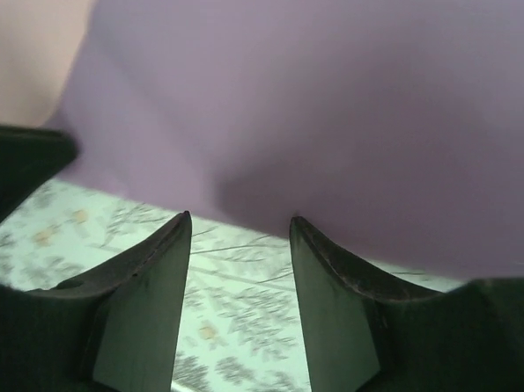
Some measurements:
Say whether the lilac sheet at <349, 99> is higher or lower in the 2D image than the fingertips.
The lilac sheet at <349, 99> is higher in the 2D image.
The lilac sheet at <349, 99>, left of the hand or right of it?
Hmm, right.
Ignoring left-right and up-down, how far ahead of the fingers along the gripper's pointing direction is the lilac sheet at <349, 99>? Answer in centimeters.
The lilac sheet at <349, 99> is 4.1 centimeters ahead.
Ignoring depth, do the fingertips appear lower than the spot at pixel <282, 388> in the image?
No.
